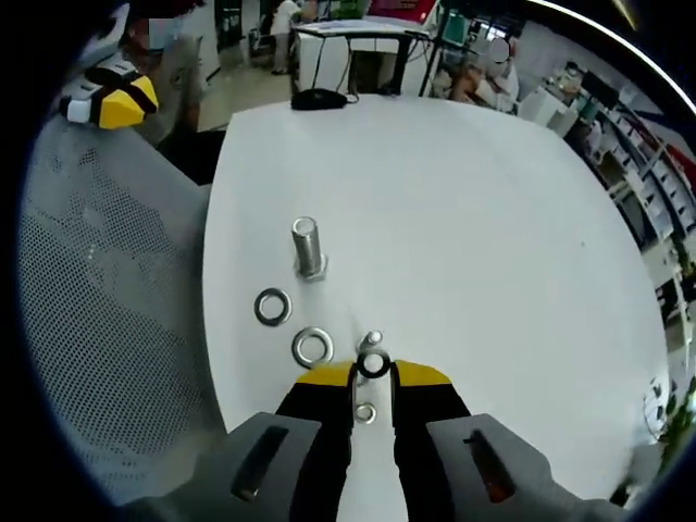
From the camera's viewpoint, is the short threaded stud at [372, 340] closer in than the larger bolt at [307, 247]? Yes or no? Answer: yes
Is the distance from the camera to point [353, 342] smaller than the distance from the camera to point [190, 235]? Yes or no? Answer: yes
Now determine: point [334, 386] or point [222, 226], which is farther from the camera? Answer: point [222, 226]
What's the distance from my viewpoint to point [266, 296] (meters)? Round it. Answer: about 0.20 m
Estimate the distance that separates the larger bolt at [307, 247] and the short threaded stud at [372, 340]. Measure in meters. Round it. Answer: about 0.09 m
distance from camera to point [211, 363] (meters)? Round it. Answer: about 0.17 m
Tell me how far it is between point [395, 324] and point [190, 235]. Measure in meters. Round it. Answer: about 0.26 m
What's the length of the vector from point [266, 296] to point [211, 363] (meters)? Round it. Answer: about 0.09 m
